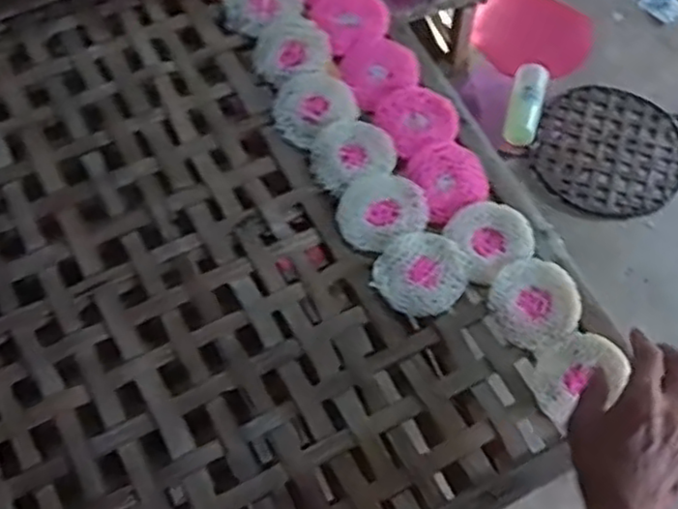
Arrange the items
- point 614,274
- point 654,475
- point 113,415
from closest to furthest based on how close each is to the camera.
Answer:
point 654,475
point 113,415
point 614,274

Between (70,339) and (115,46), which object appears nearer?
(70,339)

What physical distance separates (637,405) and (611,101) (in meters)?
1.51

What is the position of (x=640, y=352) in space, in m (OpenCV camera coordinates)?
(0.219, 0.071, 0.482)

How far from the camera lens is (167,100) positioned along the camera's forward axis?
0.70 m

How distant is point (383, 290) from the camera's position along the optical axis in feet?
1.97

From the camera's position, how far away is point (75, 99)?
2.303 ft

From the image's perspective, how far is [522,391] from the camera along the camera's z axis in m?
0.56

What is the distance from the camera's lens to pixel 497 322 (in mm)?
587

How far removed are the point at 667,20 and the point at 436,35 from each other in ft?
2.21

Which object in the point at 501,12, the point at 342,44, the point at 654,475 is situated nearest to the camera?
the point at 654,475

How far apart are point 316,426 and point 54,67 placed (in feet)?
1.44

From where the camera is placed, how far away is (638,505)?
43.0cm

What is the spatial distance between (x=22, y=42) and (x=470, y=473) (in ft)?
1.97

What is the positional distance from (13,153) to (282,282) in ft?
0.94

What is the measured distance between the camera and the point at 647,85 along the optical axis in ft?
5.97

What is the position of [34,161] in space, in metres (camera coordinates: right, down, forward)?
(-0.278, -0.084, 0.679)

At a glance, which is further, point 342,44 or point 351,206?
point 342,44

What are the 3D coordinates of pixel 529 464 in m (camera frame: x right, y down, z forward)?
(0.151, 0.166, 0.526)

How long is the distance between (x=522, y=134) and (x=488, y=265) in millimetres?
1196

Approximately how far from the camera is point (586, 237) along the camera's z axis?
1.61 metres

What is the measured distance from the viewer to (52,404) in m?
0.57
